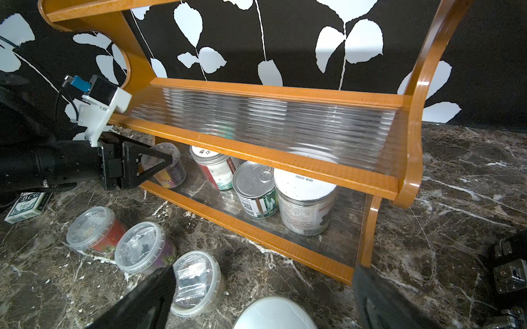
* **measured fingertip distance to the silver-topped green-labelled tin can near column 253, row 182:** 20.2 centimeters.
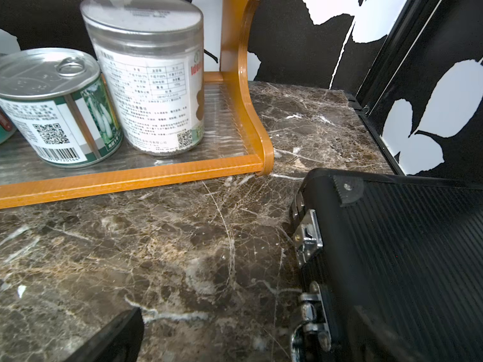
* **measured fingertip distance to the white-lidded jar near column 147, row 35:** 16.7 centimeters.
